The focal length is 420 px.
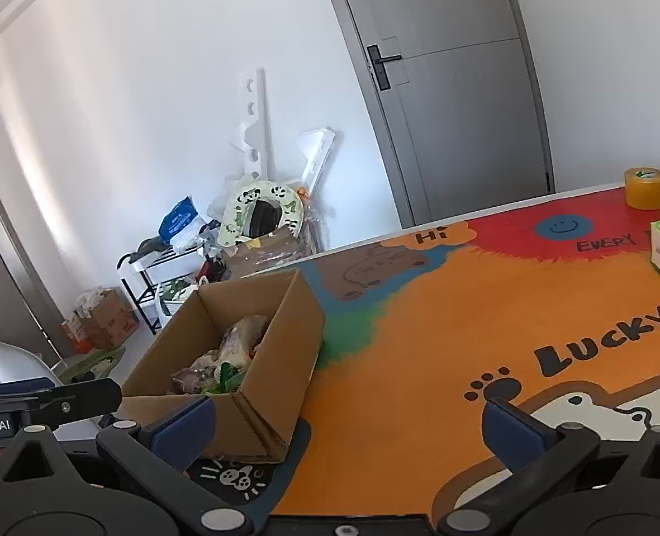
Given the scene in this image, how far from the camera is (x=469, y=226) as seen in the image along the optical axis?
68.0 cm

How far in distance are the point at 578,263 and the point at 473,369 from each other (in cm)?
23.0

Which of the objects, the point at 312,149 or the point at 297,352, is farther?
the point at 312,149

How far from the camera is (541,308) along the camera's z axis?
434 mm

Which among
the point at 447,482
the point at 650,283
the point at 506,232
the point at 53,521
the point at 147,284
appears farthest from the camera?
the point at 147,284

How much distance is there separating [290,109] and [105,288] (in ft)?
5.698

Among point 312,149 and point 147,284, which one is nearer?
point 312,149

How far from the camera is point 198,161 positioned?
7.080 ft

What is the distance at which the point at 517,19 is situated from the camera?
164.9 cm

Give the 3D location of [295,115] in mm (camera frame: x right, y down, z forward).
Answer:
(-175, -768, 2008)

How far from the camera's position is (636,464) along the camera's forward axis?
0.191 ft

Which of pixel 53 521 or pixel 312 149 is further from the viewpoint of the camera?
pixel 312 149

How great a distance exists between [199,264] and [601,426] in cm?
220.6

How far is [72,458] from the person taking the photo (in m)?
0.073

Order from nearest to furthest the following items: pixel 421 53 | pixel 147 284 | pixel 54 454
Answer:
pixel 54 454 → pixel 421 53 → pixel 147 284

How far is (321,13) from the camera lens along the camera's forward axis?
176.3 cm

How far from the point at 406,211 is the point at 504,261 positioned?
1682mm

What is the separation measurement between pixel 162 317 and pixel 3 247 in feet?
4.750

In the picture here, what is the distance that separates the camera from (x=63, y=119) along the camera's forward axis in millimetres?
2075

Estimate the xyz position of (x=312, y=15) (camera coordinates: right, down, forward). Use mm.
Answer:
(-99, -1234, 1771)

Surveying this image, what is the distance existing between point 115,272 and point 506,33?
2723 mm

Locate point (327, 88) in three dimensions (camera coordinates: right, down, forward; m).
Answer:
(-0.018, -0.889, 1.935)

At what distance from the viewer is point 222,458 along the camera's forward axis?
384 mm
